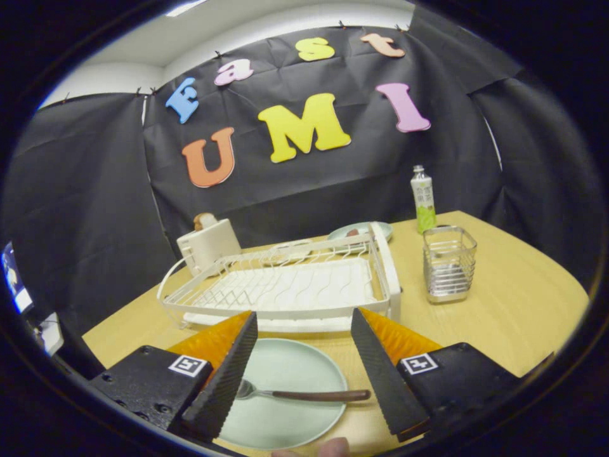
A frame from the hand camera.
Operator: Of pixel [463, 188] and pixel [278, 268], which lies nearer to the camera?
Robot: Pixel [278, 268]
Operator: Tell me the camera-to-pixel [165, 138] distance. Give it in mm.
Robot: ~809 millimetres
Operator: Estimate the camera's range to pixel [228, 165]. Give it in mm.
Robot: ~842 millimetres
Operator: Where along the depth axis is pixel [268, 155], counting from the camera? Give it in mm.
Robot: ~811 millimetres
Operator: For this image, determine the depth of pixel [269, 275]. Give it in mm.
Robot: ~454 millimetres
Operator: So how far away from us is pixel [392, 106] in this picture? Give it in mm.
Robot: ~657 millimetres
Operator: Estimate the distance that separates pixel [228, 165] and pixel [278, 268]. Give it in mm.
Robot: ~634 millimetres
